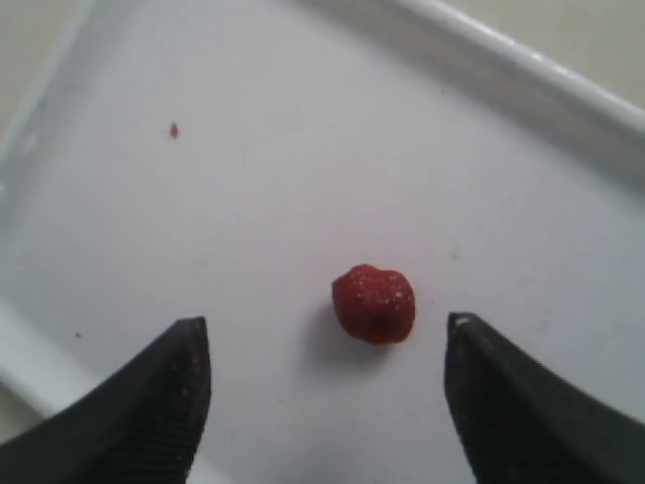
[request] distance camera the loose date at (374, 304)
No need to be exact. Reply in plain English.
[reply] The loose date at (374, 304) lies at roughly 6 inches from the camera.
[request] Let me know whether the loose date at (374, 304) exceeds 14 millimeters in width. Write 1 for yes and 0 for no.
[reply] 1
